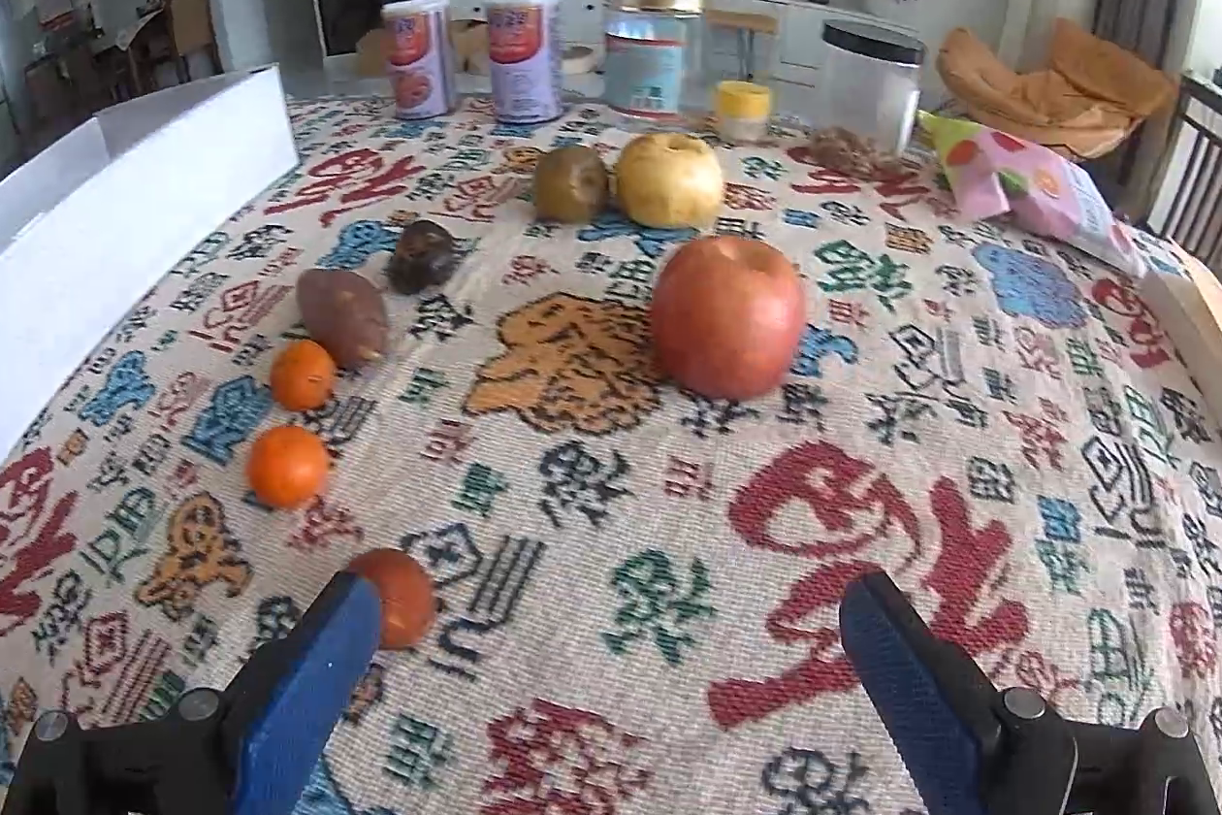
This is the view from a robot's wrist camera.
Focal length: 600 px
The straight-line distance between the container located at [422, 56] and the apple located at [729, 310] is 0.429 m.
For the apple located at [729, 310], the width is 0.060 m.
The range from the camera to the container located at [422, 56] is 0.454 m.
